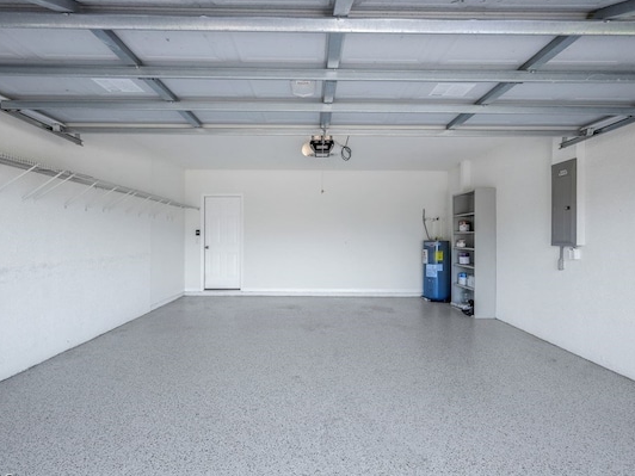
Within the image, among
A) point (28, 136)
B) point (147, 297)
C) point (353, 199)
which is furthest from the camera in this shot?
point (353, 199)

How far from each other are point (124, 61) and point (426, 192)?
5.60m

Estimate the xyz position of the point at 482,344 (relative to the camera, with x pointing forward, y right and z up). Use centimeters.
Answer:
(379, 185, -119)

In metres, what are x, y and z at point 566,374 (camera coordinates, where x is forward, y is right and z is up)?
(3.00, 2.19, -1.20)

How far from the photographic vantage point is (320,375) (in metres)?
2.95

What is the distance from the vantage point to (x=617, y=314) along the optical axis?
3.03 meters

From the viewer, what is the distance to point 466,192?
5394mm

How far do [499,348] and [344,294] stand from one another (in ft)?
11.0

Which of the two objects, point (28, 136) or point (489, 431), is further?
point (28, 136)

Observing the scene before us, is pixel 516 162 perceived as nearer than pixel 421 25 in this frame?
No

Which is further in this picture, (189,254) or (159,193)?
(189,254)

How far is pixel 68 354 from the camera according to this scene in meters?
3.34

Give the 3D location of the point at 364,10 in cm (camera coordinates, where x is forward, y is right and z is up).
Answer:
(169, 23, 114)

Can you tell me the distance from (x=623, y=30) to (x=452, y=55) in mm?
792

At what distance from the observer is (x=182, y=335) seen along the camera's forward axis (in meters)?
4.05

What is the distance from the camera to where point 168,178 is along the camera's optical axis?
5.83 m

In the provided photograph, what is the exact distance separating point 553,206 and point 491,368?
194 centimetres

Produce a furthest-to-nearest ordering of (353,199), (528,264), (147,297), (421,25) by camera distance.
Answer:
(353,199) → (147,297) → (528,264) → (421,25)

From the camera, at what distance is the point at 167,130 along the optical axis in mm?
3327

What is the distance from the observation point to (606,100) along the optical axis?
2654 mm

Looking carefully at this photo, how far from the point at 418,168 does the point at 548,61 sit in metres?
4.22

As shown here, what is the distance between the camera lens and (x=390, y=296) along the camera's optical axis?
21.6ft

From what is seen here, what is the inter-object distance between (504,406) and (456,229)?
3.77 metres
